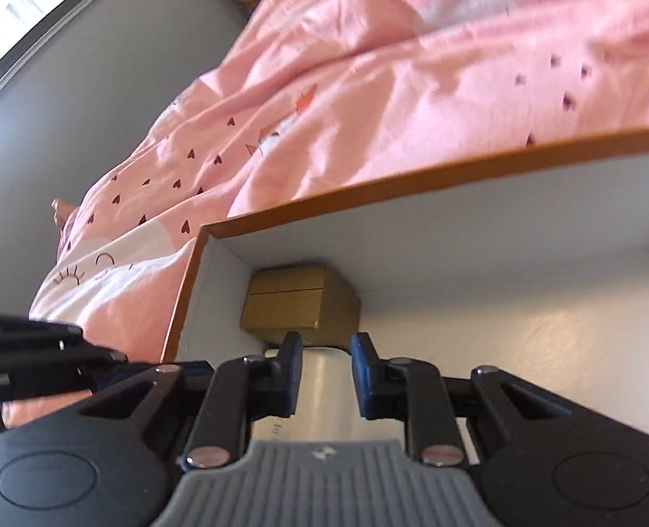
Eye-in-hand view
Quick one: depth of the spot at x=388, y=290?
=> 11.0 in
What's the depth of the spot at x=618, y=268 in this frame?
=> 8.0 in
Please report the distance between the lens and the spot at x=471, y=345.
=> 9.3 in
